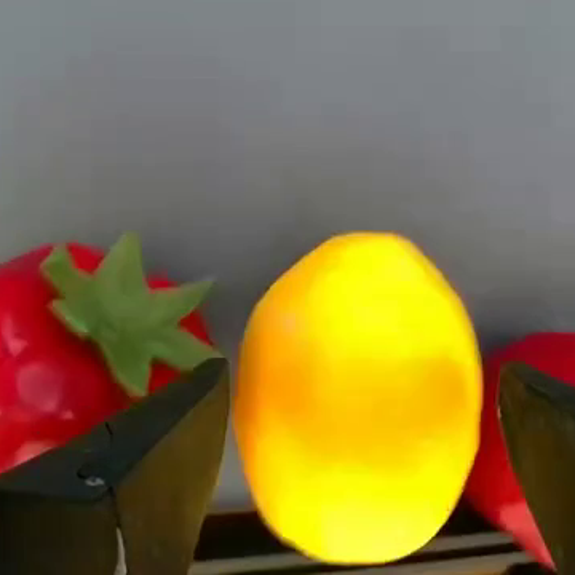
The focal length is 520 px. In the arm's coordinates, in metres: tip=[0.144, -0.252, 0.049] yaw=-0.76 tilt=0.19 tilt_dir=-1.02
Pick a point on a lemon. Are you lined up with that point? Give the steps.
Lemon: pixel (355, 392)
Where the gripper would land: (347, 383)
Offset right in the image ≈ 0.001 m
Offset up in the image ≈ 0.001 m
Image right, in the arm's axes = (cos(yaw), sin(yaw)) = (cos(-0.76), sin(-0.76)) = (0.725, -0.689)
Image up, in the arm's axes = (-sin(yaw), cos(yaw)) = (0.689, 0.725)
Move = offset right × image right + offset up × image up = 0.001 × (0.725, -0.689) + 0.001 × (0.689, 0.725) = (0.001, 0.000) m
New position = tip + move = (0.144, -0.252) + (0.001, 0.000) = (0.145, -0.252) m
Length of the move = √(0.001² + 0.000²) = 0.001 m
Lined up (within 0.02 m)? 0.001 < 0.02, so yes
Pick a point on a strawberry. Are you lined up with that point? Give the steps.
Strawberry: pixel (47, 366)
Where the gripper would land: (347, 383)
Offset right in the image ≈ -0.060 m
Offset up in the image ≈ 0.008 m
Image right, in the arm's axes = (cos(yaw), sin(yaw)) = (cos(-0.76), sin(-0.76)) = (0.725, -0.689)
Image up, in the arm's axes = (-sin(yaw), cos(yaw)) = (0.689, 0.725)
Move = offset right × image right + offset up × image up = -0.060 × (0.725, -0.689) + 0.008 × (0.689, 0.725) = (-0.038, 0.047) m
New position = tip + move = (0.144, -0.252) + (-0.038, 0.047) = (0.106, -0.205) m
Length of the move = √((-0.038)² + 0.047²) = 0.060 m
Lined up (within 0.02 m)? 0.060 ≥ 0.02, so no
